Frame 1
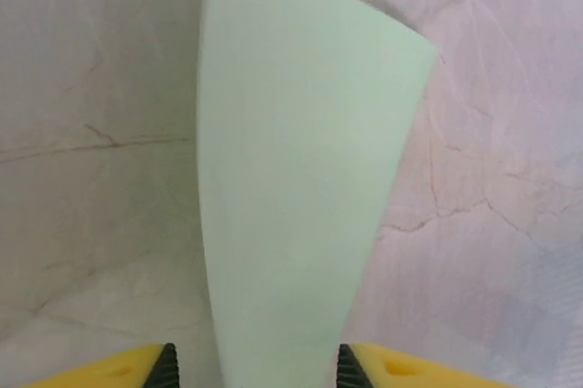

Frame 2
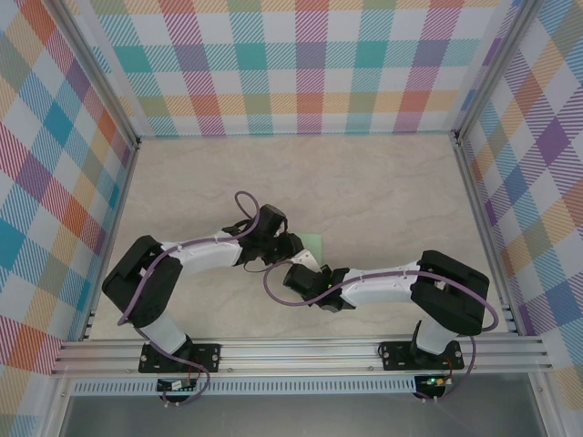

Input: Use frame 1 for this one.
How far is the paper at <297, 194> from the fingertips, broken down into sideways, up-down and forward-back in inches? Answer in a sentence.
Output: In the tool frame, the paper at <297, 194> is offset from the fingertips by 0.5 inches to the right, 0.3 inches up and 2.3 inches forward.
